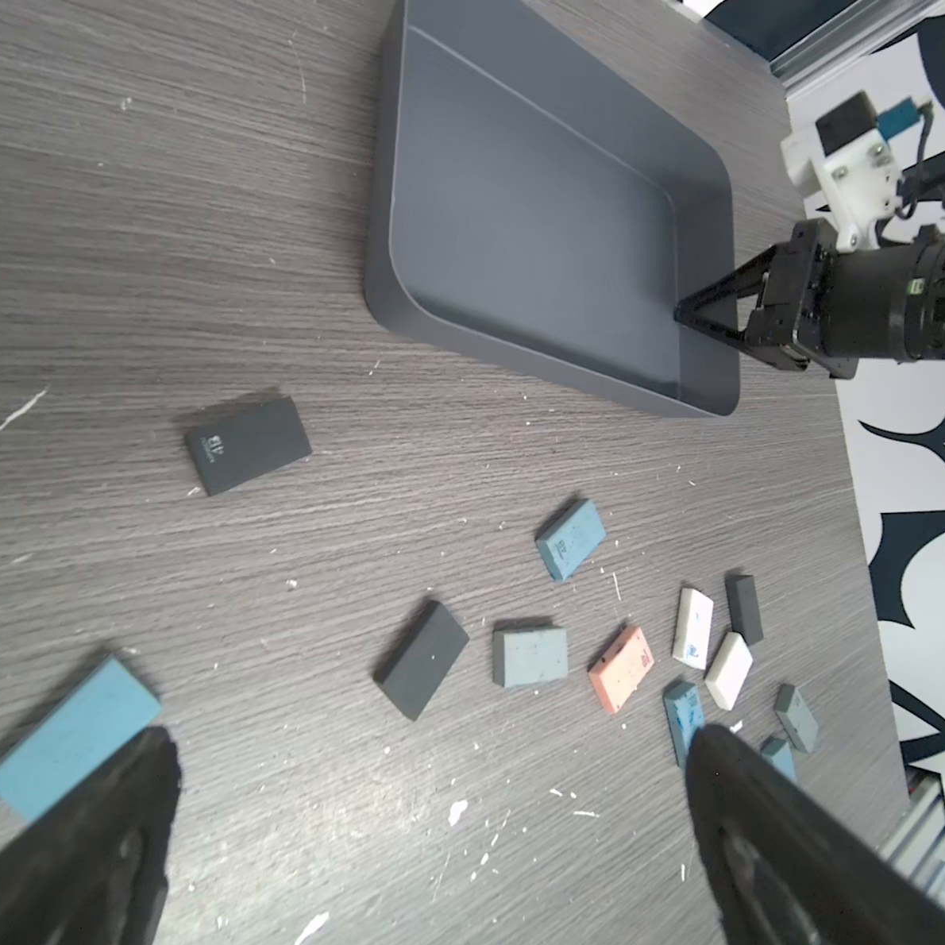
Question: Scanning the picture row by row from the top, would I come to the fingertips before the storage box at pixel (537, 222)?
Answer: No.

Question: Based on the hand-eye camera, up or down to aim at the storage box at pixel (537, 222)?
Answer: up

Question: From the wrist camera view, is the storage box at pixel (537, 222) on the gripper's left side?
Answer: No.

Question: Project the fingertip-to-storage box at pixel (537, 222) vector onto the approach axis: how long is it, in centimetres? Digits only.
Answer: 29.8

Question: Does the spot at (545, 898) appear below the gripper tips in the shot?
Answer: Yes.

